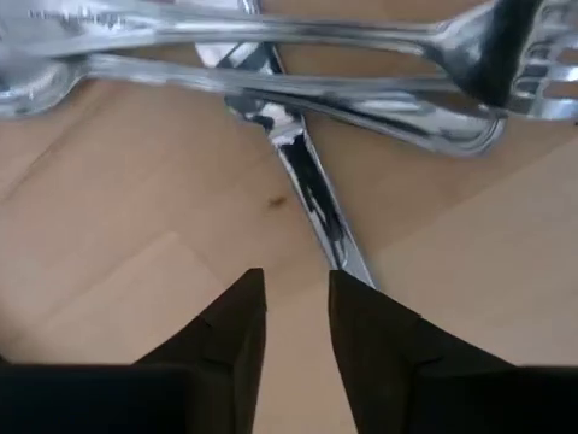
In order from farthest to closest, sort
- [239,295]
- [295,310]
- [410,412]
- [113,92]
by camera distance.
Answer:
1. [295,310]
2. [113,92]
3. [239,295]
4. [410,412]

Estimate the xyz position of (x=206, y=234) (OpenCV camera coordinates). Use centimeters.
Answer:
(-2.8, 0.6, 12.9)

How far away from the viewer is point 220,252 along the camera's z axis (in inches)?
5.17

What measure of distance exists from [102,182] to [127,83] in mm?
33

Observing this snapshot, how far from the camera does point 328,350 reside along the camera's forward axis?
0.144 metres

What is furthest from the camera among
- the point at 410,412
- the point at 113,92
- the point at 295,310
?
the point at 295,310

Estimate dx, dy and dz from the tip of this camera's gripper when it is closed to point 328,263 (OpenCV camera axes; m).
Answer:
(0.009, -0.005, 0.019)

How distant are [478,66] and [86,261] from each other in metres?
0.134

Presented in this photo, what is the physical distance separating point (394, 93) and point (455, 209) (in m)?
0.042

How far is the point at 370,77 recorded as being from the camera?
104 mm

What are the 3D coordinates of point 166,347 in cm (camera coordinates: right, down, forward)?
(-2.0, 2.1, 6.3)

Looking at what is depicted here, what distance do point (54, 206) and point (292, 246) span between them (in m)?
0.082

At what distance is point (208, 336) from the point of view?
66mm

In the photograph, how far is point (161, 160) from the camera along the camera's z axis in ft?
0.394

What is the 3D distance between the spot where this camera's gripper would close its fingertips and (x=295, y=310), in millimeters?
31

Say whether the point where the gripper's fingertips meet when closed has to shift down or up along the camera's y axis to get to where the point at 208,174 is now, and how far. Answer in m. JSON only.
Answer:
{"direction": "up", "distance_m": 0.034}

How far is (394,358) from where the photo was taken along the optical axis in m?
0.068

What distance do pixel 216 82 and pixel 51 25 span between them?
0.043m

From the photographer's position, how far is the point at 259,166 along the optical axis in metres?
0.119

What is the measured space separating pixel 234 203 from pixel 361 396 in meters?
0.067

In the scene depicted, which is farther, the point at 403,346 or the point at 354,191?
the point at 354,191

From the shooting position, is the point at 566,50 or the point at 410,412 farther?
the point at 566,50

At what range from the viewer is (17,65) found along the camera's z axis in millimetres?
98

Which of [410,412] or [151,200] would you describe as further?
[151,200]

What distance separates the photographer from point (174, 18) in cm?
9.6

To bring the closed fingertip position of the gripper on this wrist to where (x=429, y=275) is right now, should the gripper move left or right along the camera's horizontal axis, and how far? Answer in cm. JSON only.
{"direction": "right", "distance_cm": 4.2}

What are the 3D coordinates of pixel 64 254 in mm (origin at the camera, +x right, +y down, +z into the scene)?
(-81, 14, 136)
